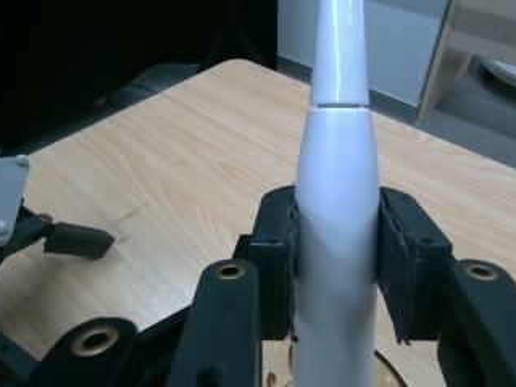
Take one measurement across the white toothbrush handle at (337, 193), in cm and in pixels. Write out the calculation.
Real span ~ 2.2 cm
Opposite edges: (295, 192), (377, 194)
Apparent span = sqrt((377 - 295)**2 + (194 - 192)**2) = 82 px
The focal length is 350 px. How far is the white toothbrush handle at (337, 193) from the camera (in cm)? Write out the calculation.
Distance from the camera = focal length * real span / apparent span = 350 * 2.2 / 82 = 9.4 cm
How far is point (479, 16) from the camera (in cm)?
109.6
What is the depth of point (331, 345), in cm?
9.6
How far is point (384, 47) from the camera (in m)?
1.327
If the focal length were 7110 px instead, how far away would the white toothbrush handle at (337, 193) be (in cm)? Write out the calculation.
Distance from the camera = focal length * real span / apparent span = 7110 * 2.2 / 82 = 190.8 cm
